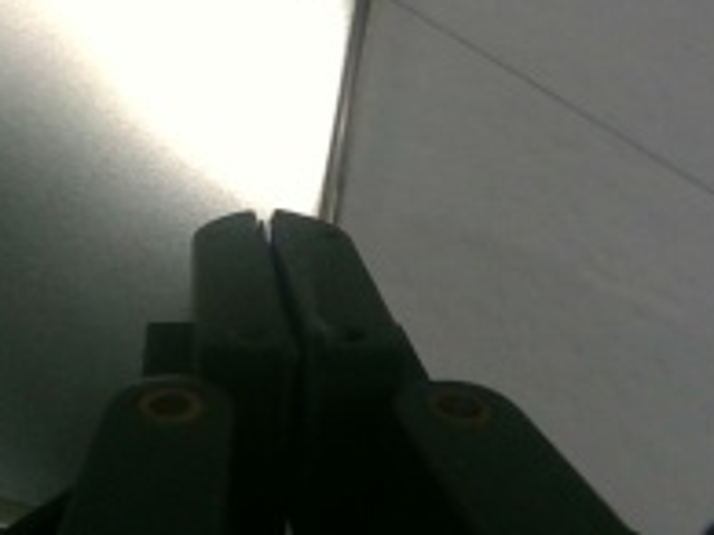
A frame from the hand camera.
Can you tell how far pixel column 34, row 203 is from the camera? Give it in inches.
Approx. 4.3 in.
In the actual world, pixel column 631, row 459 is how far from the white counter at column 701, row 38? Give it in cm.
Approx. 6.7 cm.
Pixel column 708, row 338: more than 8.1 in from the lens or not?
Nope.
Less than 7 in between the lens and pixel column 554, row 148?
Yep.
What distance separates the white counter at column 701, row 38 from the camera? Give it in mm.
Approx. 139 mm.
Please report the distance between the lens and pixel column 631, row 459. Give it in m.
Approx. 0.128 m.
